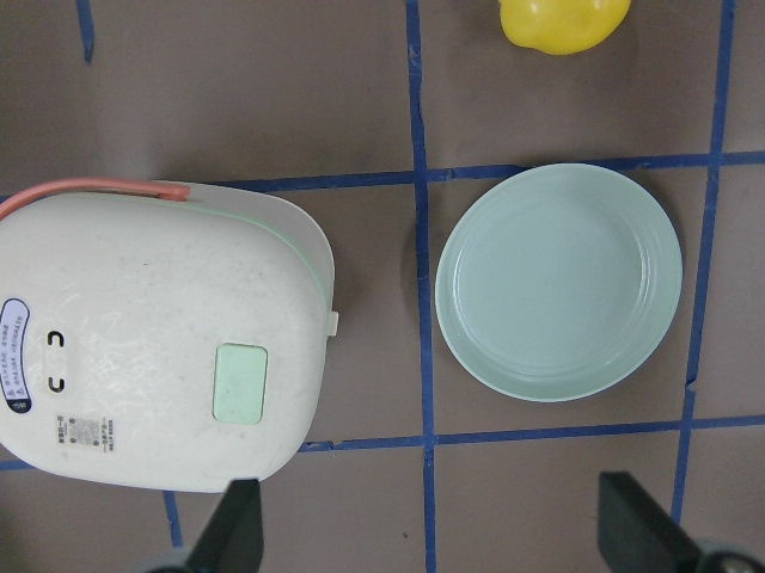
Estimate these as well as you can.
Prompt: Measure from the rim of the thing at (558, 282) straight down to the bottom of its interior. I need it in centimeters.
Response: 1.3 cm

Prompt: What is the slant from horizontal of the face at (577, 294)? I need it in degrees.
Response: 2°

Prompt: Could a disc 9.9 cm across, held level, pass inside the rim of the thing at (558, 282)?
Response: Yes

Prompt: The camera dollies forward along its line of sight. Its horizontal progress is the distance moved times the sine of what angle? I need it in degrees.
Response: 16°

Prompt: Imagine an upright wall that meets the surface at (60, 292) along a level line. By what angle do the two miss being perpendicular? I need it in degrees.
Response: 6°

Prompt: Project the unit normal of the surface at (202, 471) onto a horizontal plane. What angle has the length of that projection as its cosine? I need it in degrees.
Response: 75°

